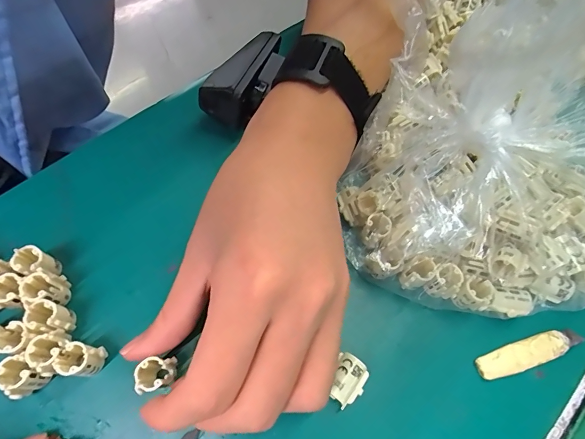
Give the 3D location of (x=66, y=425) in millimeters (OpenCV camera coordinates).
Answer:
(-108, 98, 175)

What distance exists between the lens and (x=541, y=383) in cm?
18.7

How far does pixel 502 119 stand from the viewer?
163mm

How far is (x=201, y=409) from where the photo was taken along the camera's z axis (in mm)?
134

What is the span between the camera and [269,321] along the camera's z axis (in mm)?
136

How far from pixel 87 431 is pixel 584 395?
0.823ft

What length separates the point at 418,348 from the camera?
19.7 cm

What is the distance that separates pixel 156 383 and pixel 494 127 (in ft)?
0.631

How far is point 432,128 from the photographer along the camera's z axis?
0.176 m

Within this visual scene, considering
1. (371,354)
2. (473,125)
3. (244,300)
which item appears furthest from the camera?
(371,354)

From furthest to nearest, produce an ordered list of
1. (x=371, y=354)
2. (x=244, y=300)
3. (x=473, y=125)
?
(x=371, y=354) → (x=473, y=125) → (x=244, y=300)

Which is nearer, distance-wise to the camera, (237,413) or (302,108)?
(237,413)

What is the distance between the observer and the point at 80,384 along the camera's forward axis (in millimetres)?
183

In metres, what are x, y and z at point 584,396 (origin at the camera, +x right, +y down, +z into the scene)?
(0.153, 0.093, 0.188)

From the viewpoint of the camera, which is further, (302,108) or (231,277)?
(302,108)

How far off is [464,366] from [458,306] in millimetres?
31

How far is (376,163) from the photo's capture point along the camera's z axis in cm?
22.6

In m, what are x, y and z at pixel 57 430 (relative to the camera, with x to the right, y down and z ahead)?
(-0.111, 0.100, 0.173)

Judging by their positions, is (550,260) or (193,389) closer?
(193,389)

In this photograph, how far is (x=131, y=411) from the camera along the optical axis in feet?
0.583

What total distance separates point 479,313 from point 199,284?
151 mm

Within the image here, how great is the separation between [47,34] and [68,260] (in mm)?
144
